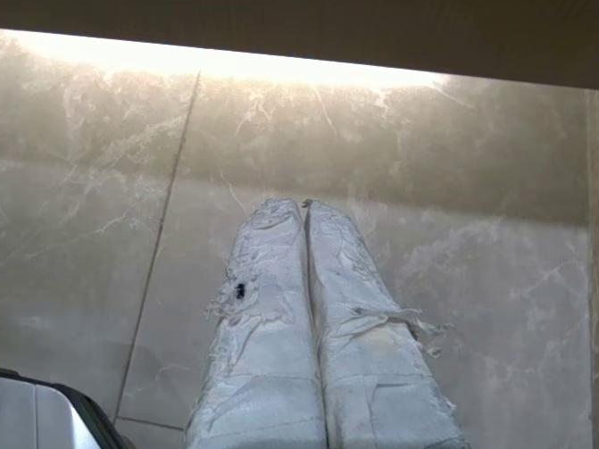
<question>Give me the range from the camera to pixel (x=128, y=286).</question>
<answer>About 0.665 metres</answer>
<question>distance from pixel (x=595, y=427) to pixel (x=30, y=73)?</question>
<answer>About 0.808 metres</answer>
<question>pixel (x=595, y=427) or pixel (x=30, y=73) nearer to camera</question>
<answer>Pixel (x=595, y=427)</answer>
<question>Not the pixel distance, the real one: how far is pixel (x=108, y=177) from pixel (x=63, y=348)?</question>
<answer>About 0.219 metres</answer>
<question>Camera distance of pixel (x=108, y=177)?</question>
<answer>About 0.719 metres</answer>
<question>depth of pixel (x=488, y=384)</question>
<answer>About 0.627 metres</answer>
